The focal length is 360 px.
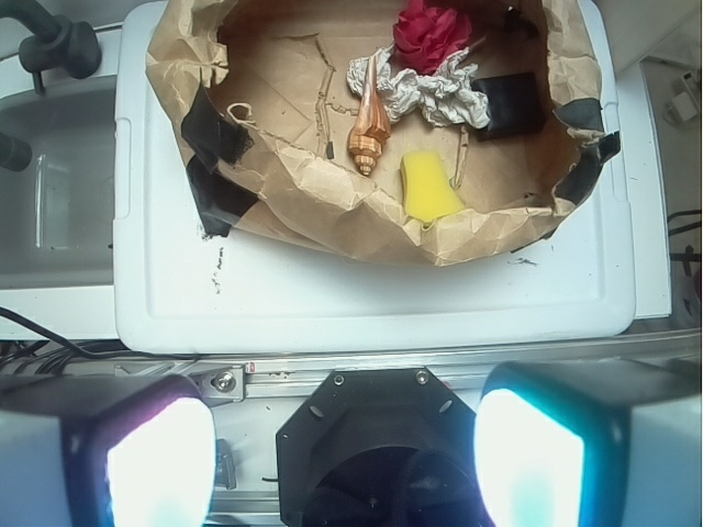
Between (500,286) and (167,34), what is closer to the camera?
(167,34)

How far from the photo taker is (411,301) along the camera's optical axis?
269 millimetres

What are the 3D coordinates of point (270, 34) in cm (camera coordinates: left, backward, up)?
(4.9, -27.2, 18.2)

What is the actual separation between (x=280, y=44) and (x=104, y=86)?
0.504 feet

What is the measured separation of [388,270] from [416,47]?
6.29 inches

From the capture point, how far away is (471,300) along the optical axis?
0.883 feet

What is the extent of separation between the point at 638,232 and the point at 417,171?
0.633 ft

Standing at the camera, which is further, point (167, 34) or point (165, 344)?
point (165, 344)

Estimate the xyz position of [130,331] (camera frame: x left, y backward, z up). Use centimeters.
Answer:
(15.5, -26.9, -4.7)

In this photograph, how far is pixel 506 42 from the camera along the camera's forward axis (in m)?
0.265

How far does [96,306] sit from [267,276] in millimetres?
143

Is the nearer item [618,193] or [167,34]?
[167,34]

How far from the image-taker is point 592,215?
274 millimetres

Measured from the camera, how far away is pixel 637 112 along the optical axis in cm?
27.8

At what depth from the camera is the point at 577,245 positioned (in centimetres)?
27.2

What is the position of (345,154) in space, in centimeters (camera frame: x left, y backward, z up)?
(-0.9, -27.1, 8.6)

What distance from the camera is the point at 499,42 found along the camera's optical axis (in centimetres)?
26.6

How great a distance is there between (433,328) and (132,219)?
0.242m

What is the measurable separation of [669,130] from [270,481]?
437mm

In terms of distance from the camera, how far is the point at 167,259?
27.1 centimetres

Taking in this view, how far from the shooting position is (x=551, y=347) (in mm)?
269
